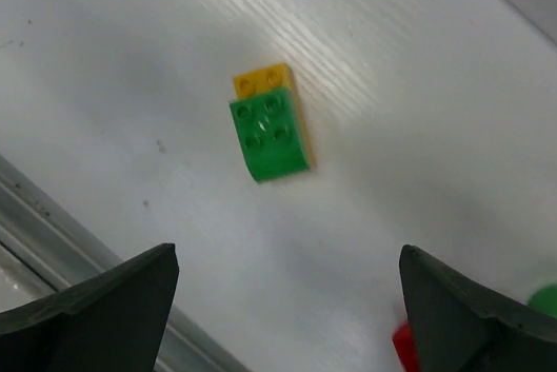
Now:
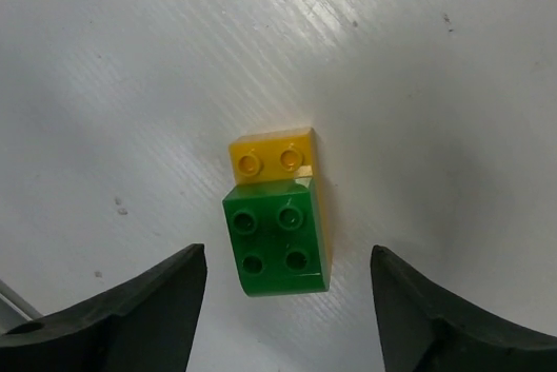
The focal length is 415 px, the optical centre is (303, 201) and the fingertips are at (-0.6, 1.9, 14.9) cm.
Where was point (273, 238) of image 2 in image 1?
[264, 121]
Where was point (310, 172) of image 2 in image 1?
[286, 86]
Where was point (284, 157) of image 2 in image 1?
[269, 77]
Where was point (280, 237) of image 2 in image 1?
[268, 120]
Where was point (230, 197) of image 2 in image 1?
[233, 102]
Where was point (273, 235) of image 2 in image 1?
[263, 119]
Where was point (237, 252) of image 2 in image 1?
[240, 133]
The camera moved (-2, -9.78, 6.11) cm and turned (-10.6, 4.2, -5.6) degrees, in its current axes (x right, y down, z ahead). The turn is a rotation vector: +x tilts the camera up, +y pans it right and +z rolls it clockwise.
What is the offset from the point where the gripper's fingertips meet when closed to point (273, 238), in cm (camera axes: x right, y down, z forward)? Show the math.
In image 1: (264, 121)
Lens distortion: small
Without the rotation = (264, 121) rotated by (10.6, -4.2, 5.6) degrees = (242, 31)
Parallax in y = 31 - 238 = -207 px
Pixels from centre = 31 - 201 = -170 px
Depth = (focal length * move down - pixels from centre * move ahead) / parallax = (415 * (-9.78) - (-170) * 6.11) / (-207) = (-4058.7 - (-1038.7)) / (-207) = -3020 / (-207) = 14.6 cm
Right of the camera = (x - centre x) * depth / focal length = (273 - 303) * 14.6 / 415 = -1.1 cm
Down from the camera = (y - centre y) * depth / focal length = (238 - 201) * 14.6 / 415 = 1.3 cm
Offset = (right, down, depth) - fingertips = (-1.1, 1.3, 14.6) - (-0.6, 1.9, 14.9) = (-0.5, -0.6, -0.3) cm
Between the fingers? yes
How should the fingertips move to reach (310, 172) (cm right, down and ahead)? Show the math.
In image 1: (286, 86)
Lens distortion: small
Without the rotation = (286, 86) rotated by (10.6, -4.2, 5.6) degrees = (269, -6)
Parallax in y = -6 - 172 = -178 px
Pixels from centre = -6 - 201 = -207 px
Depth = (focal length * move down - pixels from centre * move ahead) / parallax = (415 * (-9.78) - (-207) * 6.11) / (-178) = (-4058.7 - (-1264.77)) / (-178) = -2793.93 / (-178) = 15.7 cm
Right of the camera = (x - centre x) * depth / focal length = (310 - 303) * 15.7 / 415 = 0.3 cm
Down from the camera = (y - centre y) * depth / focal length = (172 - 201) * 15.7 / 415 = -1.1 cm
Offset = (right, down, depth) - fingertips = (0.3, -1.1, 15.7) - (-0.6, 1.9, 14.9) = (0.9, -3.0, 0.8) cm
Between the fingers? no
